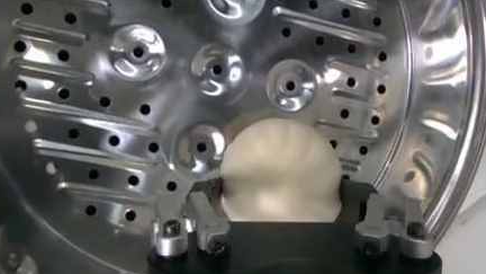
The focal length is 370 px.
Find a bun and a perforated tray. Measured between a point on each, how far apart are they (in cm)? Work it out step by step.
Bun: at (278, 169), depth ≈ 22.9 cm
Perforated tray: at (125, 60), depth ≈ 23.4 cm
Offset in the image plane ≈ 11.7 cm
Depth offset = 23.4 - 22.9 = 0.5 cm
Total distance = √(offset in the image plane² + depth offset²) = √(11.7² + 0.5²) = 11.7 cm
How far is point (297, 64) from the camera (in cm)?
25.6
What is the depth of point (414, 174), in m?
0.238
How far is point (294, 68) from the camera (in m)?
0.256
